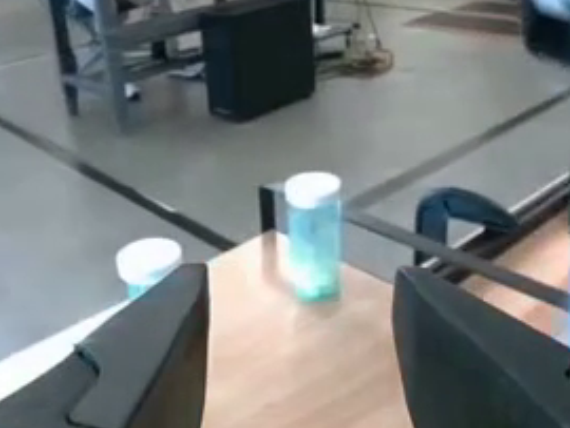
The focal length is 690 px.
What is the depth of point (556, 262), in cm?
62.3
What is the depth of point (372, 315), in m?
0.34
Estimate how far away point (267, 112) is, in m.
3.60
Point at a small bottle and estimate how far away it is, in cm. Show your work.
Location: (315, 186)
Edge pixels: (313, 173), (313, 300)
Size in pixels = 300 - 173 = 127 px
Real size: about 6.7 cm
Depth = focal length * real size / size in pixels = 690 * 6.7 / 127 = 36.4 cm
